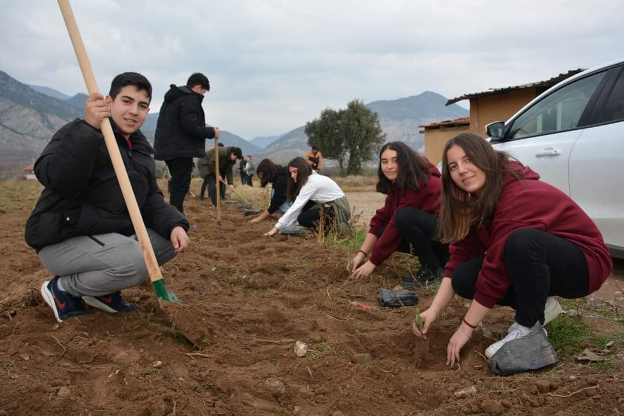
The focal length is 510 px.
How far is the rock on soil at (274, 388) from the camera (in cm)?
218.6
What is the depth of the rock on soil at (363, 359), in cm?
251.6
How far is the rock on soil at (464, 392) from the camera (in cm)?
210.0
